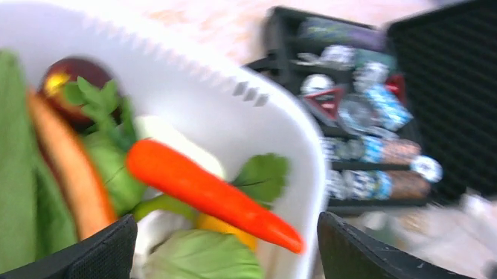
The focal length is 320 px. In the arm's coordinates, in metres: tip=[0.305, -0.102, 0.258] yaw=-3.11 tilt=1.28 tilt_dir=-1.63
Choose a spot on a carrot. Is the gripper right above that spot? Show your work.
Carrot: pixel (165, 170)
Spot straight below the gripper: (188, 257)
Offset right in the image ~ -0.022 m
Offset up in the image ~ 0.076 m
Image right, in the arm's axes = (cos(yaw), sin(yaw)) = (cos(-3.11), sin(-3.11)) = (-1.000, -0.032)
Image up, in the arm's axes = (-sin(yaw), cos(yaw)) = (0.032, -1.000)
Move = offset right * image right + offset up * image up = -0.022 * (-1.000, -0.032) + 0.076 * (0.032, -1.000) = (0.024, -0.075) m
New position = tip + move = (0.305, -0.102) + (0.024, -0.075) = (0.329, -0.177) m
Distance to move = sqrt(0.024**2 + (-0.075)**2) = 0.079 m
Lined up (within 0.02 m)? 0.079 >= 0.02, so no
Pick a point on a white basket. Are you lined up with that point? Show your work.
White basket: pixel (242, 118)
Spot straight below the gripper: (188, 257)
Offset right in the image ~ 0.054 m
Offset up in the image ~ 0.150 m
Image right, in the arm's axes = (cos(yaw), sin(yaw)) = (cos(-3.11), sin(-3.11)) = (-1.000, -0.032)
Image up, in the arm's axes = (-sin(yaw), cos(yaw)) = (0.032, -1.000)
Move = offset right * image right + offset up * image up = 0.054 * (-1.000, -0.032) + 0.150 * (0.032, -1.000) = (-0.049, -0.152) m
New position = tip + move = (0.305, -0.102) + (-0.049, -0.152) = (0.256, -0.254) m
Distance to move = sqrt((-0.049)**2 + (-0.152)**2) = 0.160 m
Lined up (within 0.02 m)? 0.160 >= 0.02, so no
